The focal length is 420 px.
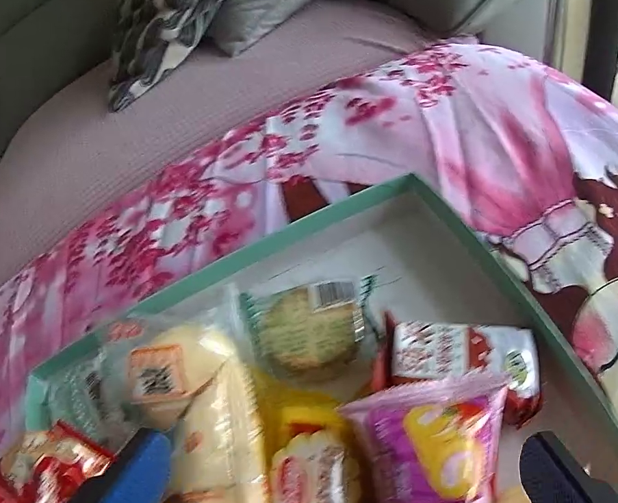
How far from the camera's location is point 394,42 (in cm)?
43.2

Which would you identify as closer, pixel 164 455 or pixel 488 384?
pixel 164 455

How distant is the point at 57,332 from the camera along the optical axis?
281 mm

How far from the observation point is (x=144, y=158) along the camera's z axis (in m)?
0.40

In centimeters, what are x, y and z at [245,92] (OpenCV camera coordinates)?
(-6.7, -16.5, 41.2)

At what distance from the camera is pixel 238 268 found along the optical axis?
241 mm

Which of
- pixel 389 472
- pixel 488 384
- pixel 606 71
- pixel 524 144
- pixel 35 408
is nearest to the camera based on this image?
pixel 389 472

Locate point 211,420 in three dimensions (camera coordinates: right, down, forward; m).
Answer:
(-0.034, 0.056, 0.131)

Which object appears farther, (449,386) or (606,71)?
(606,71)

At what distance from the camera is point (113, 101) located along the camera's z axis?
45.9 centimetres

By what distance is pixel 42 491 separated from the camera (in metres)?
0.13

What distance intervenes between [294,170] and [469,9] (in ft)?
0.98

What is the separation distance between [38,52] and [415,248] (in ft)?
2.86

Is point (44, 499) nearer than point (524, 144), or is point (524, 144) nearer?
point (44, 499)

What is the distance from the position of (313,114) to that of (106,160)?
0.760 feet

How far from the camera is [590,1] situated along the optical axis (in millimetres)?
653

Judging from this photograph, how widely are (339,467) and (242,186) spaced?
9.05 inches

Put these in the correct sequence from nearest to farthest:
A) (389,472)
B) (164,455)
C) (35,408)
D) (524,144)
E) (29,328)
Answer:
1. (164,455)
2. (389,472)
3. (35,408)
4. (524,144)
5. (29,328)

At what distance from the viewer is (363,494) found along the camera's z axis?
131mm

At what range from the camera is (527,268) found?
20.9cm

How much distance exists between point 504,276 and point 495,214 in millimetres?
66

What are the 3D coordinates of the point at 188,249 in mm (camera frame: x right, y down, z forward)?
(-85, -3, 289)

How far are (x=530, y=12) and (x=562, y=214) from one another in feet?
1.29
